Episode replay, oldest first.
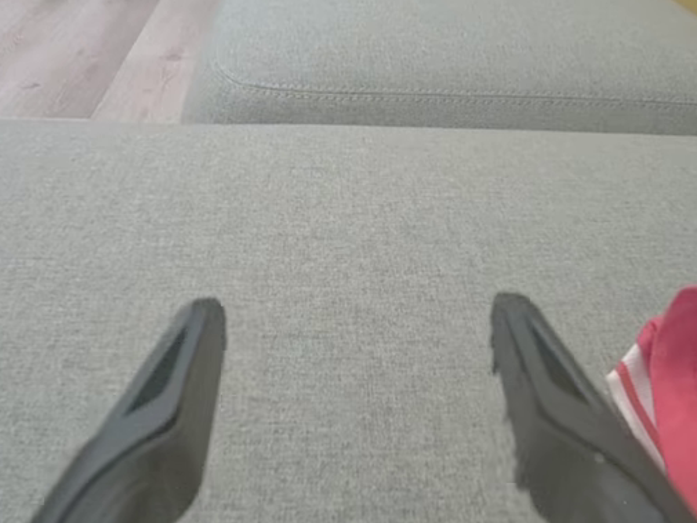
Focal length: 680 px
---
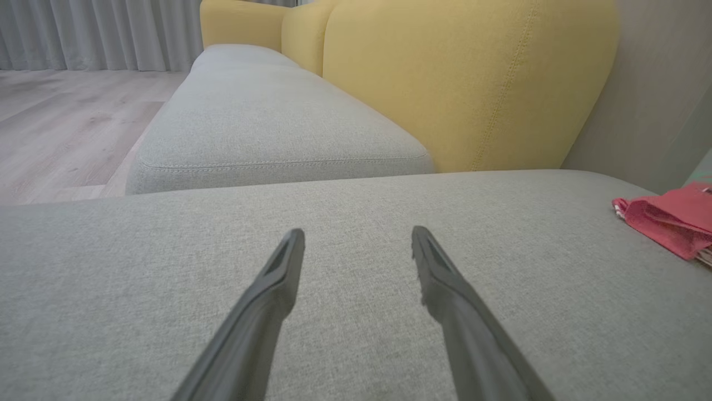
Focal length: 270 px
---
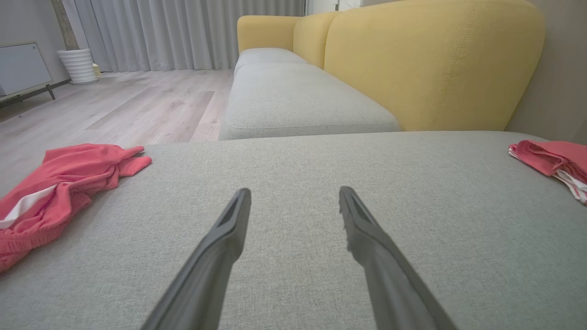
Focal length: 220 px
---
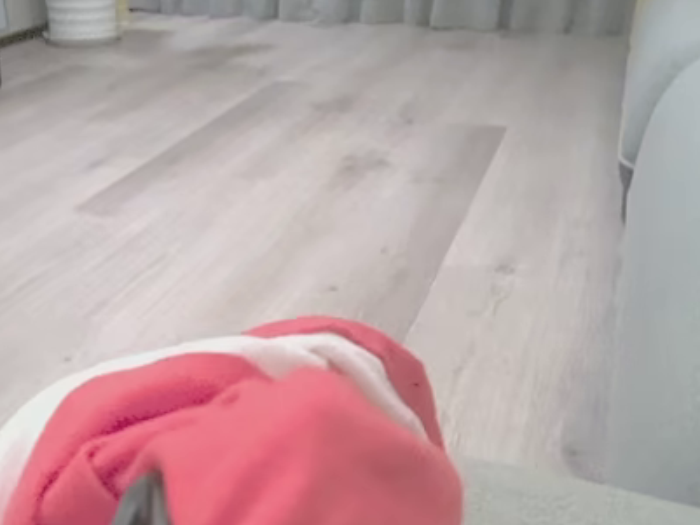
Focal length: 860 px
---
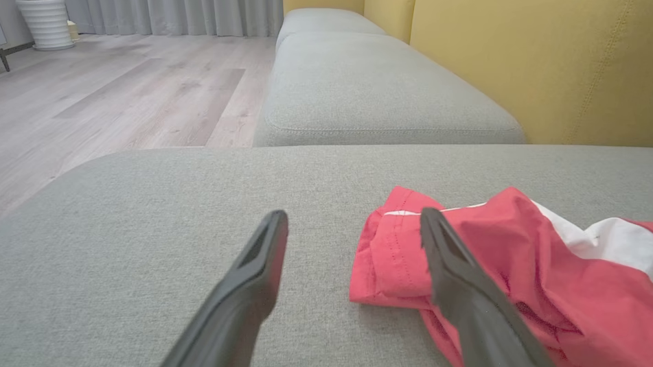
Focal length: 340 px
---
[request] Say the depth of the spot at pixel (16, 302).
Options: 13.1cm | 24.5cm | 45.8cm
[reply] 24.5cm
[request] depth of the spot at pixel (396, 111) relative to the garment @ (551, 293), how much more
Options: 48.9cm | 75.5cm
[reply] 48.9cm
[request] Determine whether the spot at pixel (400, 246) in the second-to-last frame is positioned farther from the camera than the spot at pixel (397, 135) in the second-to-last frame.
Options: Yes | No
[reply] No
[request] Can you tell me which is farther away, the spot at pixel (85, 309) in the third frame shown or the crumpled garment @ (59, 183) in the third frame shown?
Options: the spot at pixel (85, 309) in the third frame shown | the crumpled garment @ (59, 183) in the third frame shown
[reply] the crumpled garment @ (59, 183) in the third frame shown
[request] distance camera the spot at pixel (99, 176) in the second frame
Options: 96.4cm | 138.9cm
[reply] 96.4cm
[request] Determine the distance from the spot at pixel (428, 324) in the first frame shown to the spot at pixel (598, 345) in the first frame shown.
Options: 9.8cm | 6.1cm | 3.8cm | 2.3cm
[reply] 6.1cm
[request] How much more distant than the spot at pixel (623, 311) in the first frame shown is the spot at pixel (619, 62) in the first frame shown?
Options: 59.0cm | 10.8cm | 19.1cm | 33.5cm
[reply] 33.5cm
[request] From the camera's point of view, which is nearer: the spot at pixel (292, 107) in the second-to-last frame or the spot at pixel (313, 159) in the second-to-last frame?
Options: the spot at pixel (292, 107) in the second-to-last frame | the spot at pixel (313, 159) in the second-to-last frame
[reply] the spot at pixel (313, 159) in the second-to-last frame
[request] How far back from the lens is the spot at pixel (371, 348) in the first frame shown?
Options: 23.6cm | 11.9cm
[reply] 23.6cm
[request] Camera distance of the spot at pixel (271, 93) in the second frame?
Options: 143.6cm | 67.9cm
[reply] 67.9cm
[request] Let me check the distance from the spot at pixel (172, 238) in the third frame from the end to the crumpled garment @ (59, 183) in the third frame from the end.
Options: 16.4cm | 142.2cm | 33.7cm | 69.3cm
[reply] 16.4cm
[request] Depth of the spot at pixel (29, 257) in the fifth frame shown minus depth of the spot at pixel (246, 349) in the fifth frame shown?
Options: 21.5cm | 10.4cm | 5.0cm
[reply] 21.5cm
